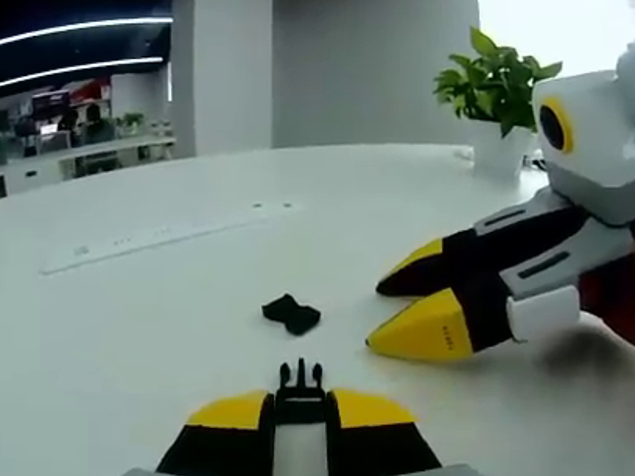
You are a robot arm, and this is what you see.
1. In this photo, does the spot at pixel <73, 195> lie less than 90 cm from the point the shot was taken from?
Yep.
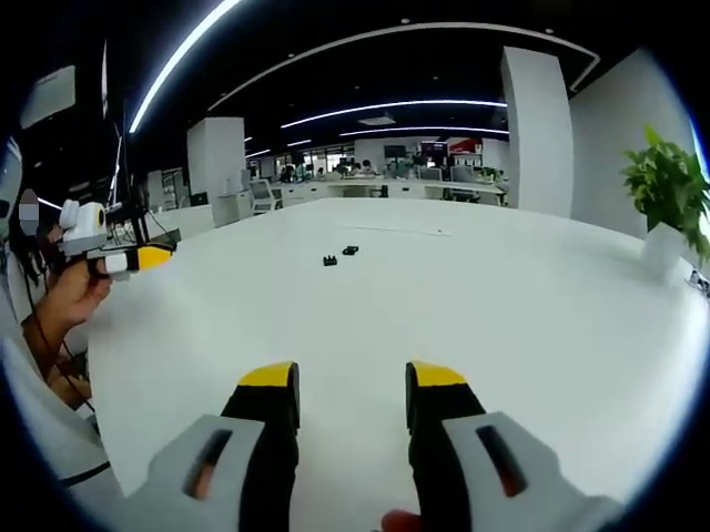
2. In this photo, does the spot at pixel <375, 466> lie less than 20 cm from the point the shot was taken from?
Yep.
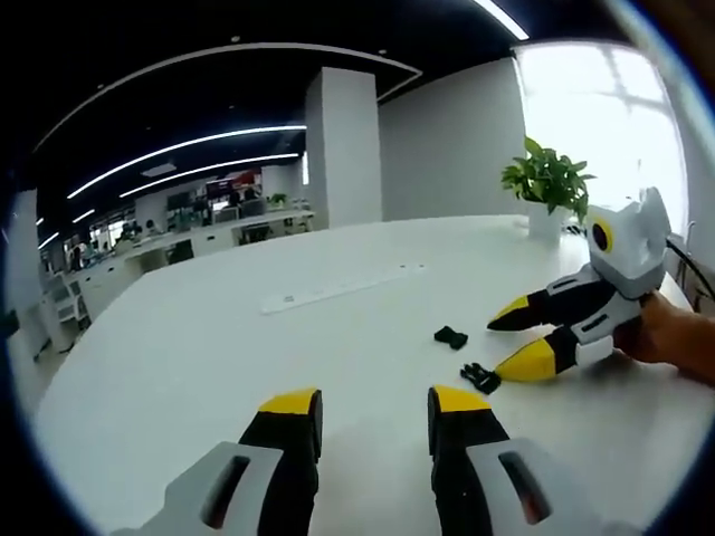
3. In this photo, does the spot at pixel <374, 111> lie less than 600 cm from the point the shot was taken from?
Yep.
